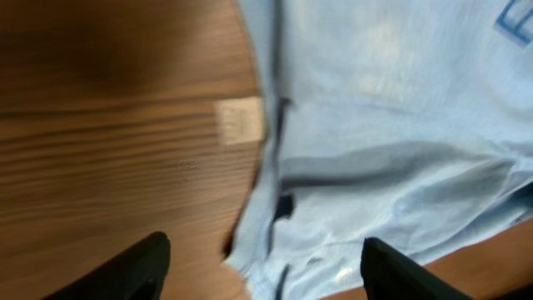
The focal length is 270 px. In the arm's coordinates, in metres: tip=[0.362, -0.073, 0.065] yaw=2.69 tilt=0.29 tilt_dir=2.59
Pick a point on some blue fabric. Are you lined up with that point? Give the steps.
Blue fabric: pixel (398, 154)
Where the gripper would land: (230, 150)
Offset right in the image ≈ 0.124 m
Offset up in the image ≈ -0.019 m
Image right, in the arm's axes = (cos(yaw), sin(yaw)) = (cos(2.69), sin(2.69)) = (-0.900, 0.436)
Image up, in the arm's axes = (-sin(yaw), cos(yaw)) = (-0.436, -0.900)
Move = offset right × image right + offset up × image up = 0.124 × (-0.900, 0.436) + (-0.019) × (-0.436, -0.900) = (-0.103, 0.071) m
New position = tip + move = (0.362, -0.073) + (-0.103, 0.071) = (0.259, -0.002) m
Length of the move = √((-0.103)² + 0.071²) = 0.125 m
Lined up (within 0.02 m)? 0.125 ≥ 0.02, so no
